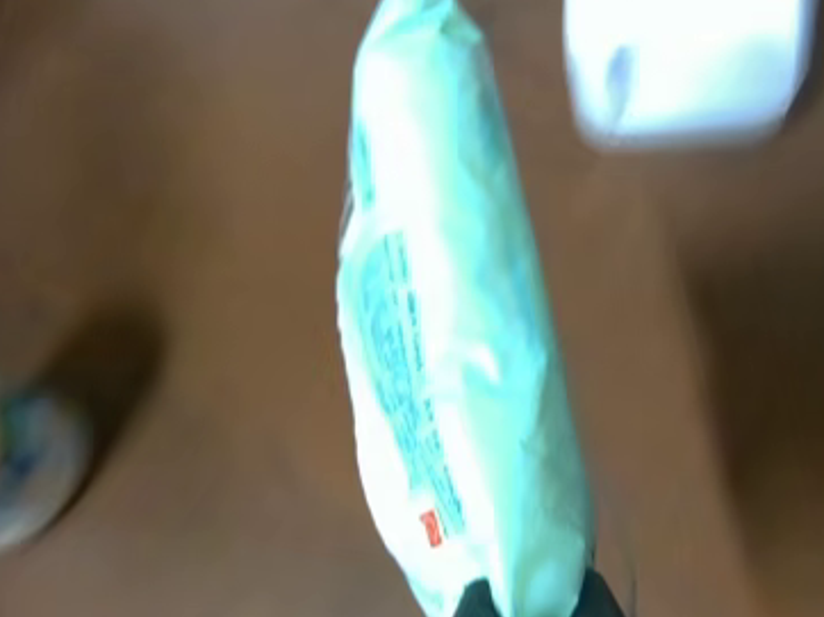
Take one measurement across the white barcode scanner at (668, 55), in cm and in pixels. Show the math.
Physical span ~ 9.2 cm
Endpoints: (565, 55), (813, 55)
Span in pixels = 813 - 565 = 248 px
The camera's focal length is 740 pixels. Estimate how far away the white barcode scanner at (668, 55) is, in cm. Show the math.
Depth = focal length * physical span / span in pixels = 740 * 9.2 / 248 = 27.5 cm
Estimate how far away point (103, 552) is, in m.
0.304
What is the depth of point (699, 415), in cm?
26.8
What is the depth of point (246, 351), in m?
0.328
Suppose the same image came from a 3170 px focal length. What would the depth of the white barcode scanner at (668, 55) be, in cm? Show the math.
Depth = focal length * physical span / span in pixels = 3170 * 9.2 / 248 = 117.6 cm
